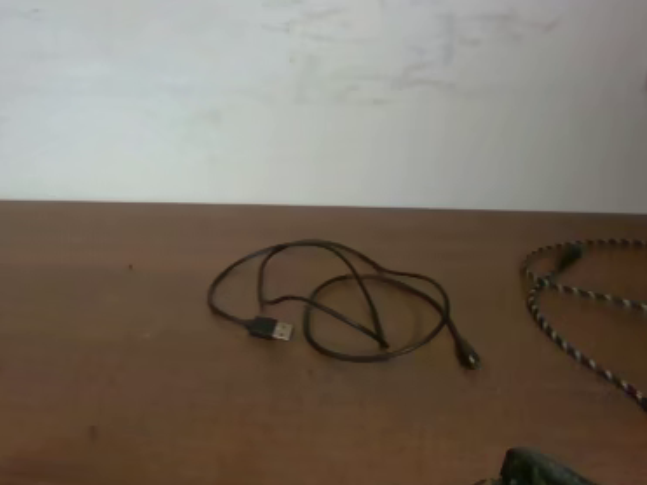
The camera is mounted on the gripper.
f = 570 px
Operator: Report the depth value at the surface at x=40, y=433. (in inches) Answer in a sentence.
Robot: Looking through the camera, the surface at x=40, y=433 is about 12.4 in away.
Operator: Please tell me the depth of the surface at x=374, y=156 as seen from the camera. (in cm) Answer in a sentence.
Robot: Relative to the camera, the surface at x=374, y=156 sits at a depth of 62.1 cm.
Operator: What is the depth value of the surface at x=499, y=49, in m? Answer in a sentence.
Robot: The distance from the camera to the surface at x=499, y=49 is 0.578 m.
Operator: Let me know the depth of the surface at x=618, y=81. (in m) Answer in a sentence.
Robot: Seen from the camera, the surface at x=618, y=81 lies at a depth of 0.599 m.
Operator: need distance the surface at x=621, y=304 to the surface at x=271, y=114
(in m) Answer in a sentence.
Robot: The surface at x=621, y=304 and the surface at x=271, y=114 sit about 0.358 m from each other.
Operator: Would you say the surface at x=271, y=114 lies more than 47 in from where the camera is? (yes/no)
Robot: no
